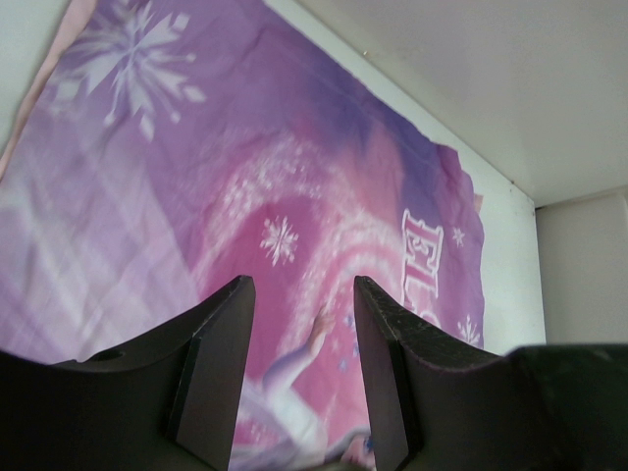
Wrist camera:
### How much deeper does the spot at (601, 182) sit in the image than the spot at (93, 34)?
~45.4 centimetres

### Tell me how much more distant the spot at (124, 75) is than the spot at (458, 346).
~19.5 centimetres

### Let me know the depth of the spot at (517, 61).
~48.7 centimetres

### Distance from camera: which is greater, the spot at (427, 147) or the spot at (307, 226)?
the spot at (427, 147)

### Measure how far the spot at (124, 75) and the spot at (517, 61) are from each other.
~46.4 centimetres

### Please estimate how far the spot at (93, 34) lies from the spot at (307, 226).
~22.1 centimetres

